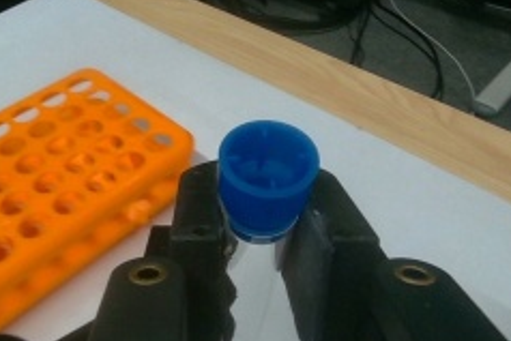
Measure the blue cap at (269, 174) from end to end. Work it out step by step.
True span ~ 2.2 cm
Edge pixels: (269, 121), (269, 241)
Apparent span = 241 - 121 = 120 px
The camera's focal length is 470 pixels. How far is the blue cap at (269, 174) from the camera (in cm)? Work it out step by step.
Depth = focal length * true span / apparent span = 470 * 2.2 / 120 = 8.6 cm
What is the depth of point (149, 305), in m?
0.063
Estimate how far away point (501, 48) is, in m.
1.502
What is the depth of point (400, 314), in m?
0.061
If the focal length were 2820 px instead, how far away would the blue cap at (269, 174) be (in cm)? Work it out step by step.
Depth = focal length * true span / apparent span = 2820 * 2.2 / 120 = 51.7 cm
